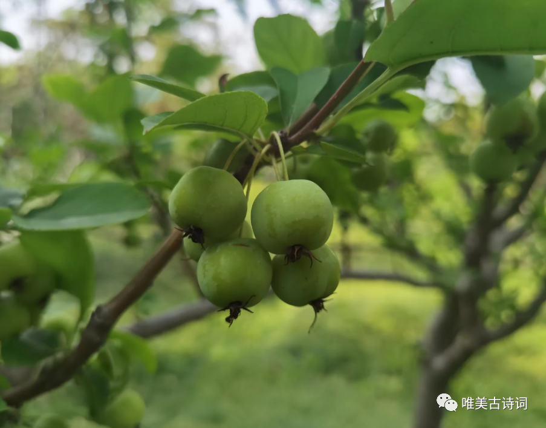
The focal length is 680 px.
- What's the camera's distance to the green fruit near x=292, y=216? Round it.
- 19 centimetres
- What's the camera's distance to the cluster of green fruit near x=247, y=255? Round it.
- 20 centimetres
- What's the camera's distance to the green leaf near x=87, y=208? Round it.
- 24 centimetres
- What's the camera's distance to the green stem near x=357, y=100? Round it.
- 22 centimetres
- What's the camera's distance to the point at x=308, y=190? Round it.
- 20 centimetres
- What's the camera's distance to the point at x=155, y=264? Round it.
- 24 centimetres
